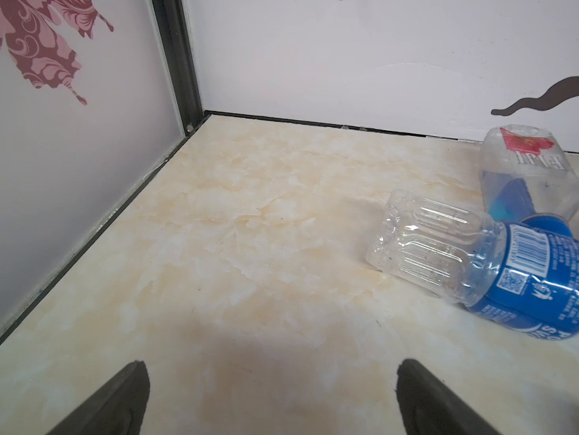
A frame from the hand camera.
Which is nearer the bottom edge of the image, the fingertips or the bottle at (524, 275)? The fingertips.
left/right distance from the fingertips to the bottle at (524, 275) Right by 0.153 meters.
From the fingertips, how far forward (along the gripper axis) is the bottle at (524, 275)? 0.065 meters.
